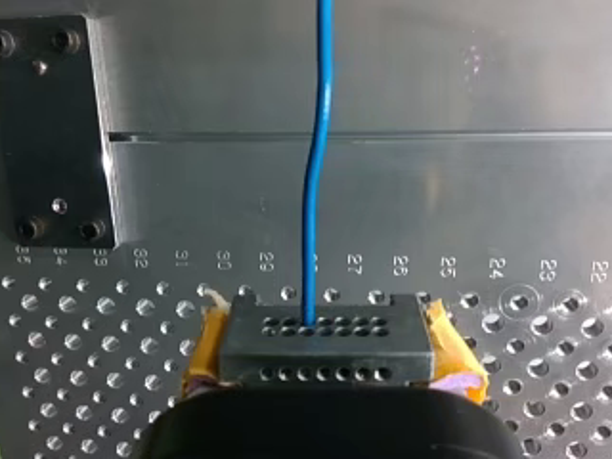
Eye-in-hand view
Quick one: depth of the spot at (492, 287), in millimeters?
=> ~244 millimeters.
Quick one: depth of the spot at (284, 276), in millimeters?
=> ~259 millimeters.
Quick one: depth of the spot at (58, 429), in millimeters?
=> ~304 millimeters.
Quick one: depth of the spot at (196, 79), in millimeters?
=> ~243 millimeters.
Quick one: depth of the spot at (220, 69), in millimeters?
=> ~240 millimeters.
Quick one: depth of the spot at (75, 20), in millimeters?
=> ~240 millimeters.
